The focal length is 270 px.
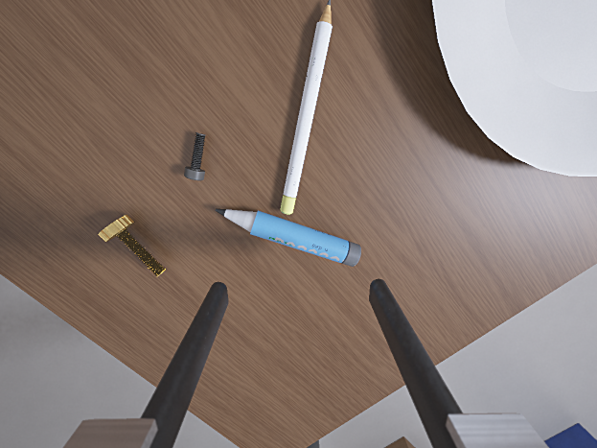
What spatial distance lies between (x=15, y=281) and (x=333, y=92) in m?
0.242

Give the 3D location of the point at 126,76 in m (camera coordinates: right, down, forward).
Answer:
(-0.095, -0.081, 0.148)

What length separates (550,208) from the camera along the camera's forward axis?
0.613 ft

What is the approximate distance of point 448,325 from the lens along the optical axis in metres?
0.211

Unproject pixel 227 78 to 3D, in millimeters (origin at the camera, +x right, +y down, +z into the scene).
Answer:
(-40, -81, 151)

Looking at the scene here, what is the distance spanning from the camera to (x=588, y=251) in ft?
0.652

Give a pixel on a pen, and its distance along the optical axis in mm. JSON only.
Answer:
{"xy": [307, 109], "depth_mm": 151}

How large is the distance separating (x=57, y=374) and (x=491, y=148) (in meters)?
1.871

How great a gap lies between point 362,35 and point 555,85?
11.7 centimetres

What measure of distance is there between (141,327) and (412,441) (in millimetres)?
1977

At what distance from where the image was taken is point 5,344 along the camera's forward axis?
1.220 meters

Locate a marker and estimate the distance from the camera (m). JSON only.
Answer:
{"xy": [295, 236], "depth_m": 0.165}

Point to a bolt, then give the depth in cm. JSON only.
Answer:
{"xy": [196, 159], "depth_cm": 15.5}

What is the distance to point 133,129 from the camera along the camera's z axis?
156mm

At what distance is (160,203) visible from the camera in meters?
0.170

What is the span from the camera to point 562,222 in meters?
0.190

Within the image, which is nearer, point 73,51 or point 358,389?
point 73,51

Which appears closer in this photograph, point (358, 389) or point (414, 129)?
point (414, 129)

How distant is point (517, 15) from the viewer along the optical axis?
0.483 feet

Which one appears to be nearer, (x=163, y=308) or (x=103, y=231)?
(x=103, y=231)
